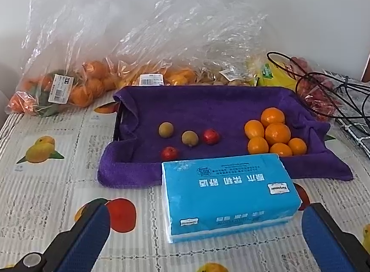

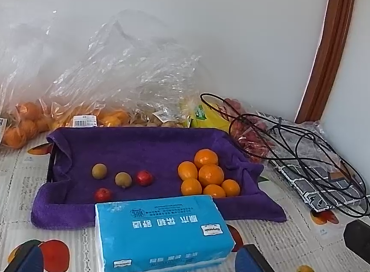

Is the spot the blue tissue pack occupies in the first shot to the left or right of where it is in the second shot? right
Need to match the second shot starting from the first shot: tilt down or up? up
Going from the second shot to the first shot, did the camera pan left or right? left
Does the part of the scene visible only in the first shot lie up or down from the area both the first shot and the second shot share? down
